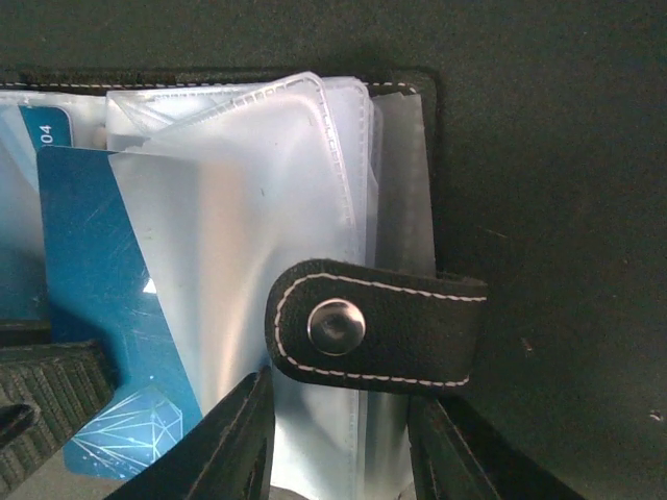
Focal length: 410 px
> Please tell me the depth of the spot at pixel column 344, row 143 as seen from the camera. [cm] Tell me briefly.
7.5 cm or so.
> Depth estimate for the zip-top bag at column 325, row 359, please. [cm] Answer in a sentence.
No zip-top bag in view, so I can't say.
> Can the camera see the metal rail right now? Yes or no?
No
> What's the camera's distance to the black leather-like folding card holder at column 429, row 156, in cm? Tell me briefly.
8.7 cm or so.
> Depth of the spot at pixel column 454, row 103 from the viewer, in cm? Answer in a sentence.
The depth is 8.4 cm.
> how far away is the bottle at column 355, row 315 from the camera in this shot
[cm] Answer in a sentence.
I can't find the bottle in this picture.
